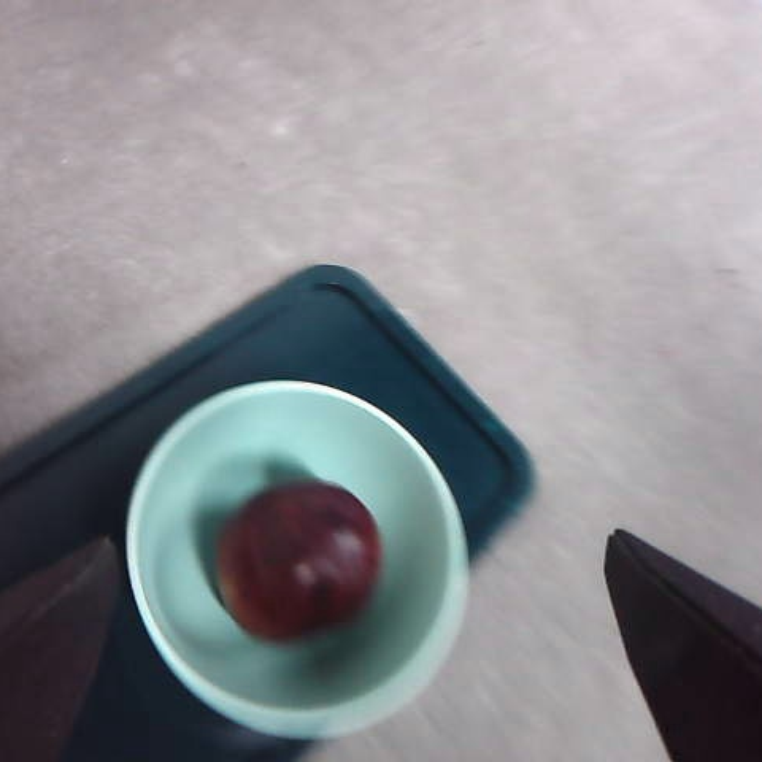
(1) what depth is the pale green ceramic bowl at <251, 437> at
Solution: 11.8 in
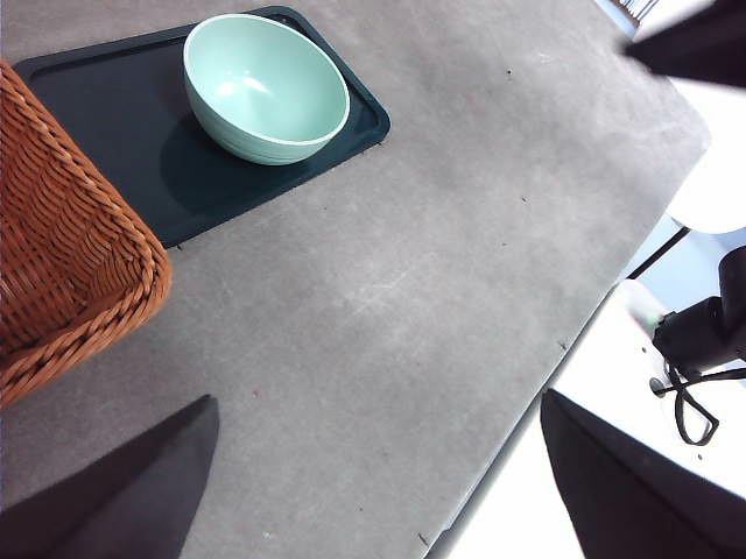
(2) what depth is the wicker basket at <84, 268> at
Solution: 11.8 in
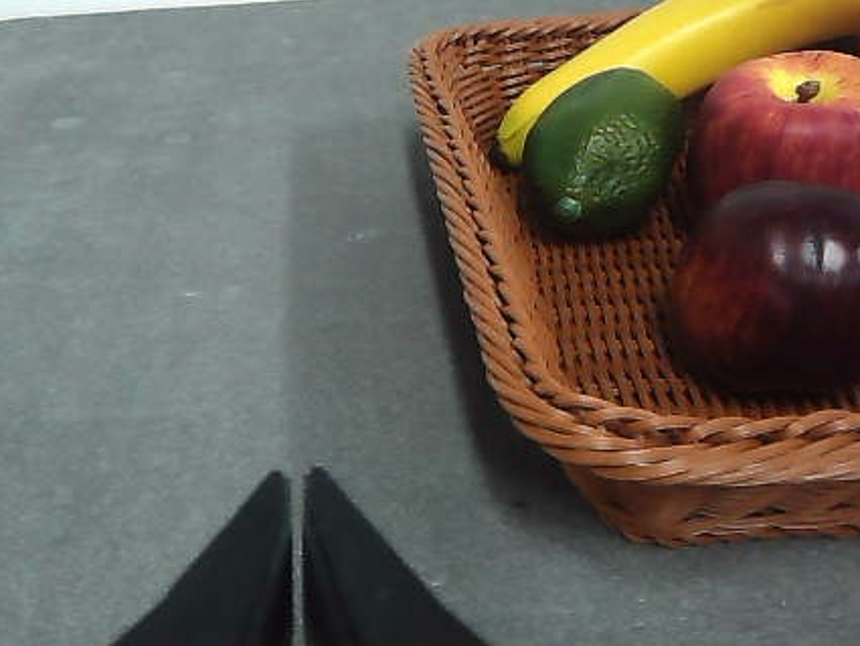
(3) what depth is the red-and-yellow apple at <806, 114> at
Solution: 12.0 in
